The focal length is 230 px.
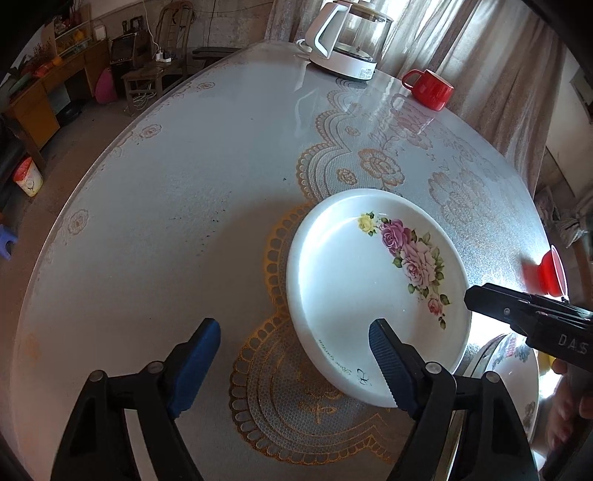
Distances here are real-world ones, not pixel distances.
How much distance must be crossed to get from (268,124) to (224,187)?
0.330 ft

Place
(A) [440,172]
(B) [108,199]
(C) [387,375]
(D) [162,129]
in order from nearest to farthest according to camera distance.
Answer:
(C) [387,375]
(B) [108,199]
(D) [162,129]
(A) [440,172]

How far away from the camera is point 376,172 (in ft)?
0.70

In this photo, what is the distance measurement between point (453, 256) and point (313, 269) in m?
0.12

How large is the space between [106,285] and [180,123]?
179mm

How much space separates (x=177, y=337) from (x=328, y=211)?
0.12 m

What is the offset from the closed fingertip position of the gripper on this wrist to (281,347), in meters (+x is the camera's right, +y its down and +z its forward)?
(-0.007, 0.019, -0.001)

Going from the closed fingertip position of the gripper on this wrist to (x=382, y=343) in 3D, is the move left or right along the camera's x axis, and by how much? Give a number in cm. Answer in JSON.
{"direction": "right", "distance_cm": 4.1}

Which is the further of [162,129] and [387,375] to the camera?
[162,129]

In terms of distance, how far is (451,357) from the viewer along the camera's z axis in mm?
123

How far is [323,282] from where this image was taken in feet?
0.47

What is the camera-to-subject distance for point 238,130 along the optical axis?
0.20 meters

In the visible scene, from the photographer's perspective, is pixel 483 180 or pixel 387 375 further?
pixel 483 180

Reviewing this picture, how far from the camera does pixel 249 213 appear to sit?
0.16 meters

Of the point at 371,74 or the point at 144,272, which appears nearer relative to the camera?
the point at 144,272

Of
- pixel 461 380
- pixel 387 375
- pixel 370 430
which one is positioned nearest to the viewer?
pixel 461 380

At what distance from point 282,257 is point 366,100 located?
322mm

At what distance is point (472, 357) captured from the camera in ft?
0.50

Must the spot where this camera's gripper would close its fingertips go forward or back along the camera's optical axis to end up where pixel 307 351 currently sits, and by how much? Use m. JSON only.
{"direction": "back", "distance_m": 0.024}

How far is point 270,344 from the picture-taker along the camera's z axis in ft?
0.42

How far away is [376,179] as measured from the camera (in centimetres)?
20.9

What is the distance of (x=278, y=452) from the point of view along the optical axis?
10.0cm

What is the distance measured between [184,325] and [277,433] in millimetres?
87

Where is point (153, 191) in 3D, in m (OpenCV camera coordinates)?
(-0.113, -0.053, 0.152)

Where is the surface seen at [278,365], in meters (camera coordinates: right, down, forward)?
(-0.010, 0.063, 0.124)

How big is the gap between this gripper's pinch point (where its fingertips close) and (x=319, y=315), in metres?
0.02

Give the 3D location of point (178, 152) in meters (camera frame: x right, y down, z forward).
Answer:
(-0.106, -0.097, 0.172)
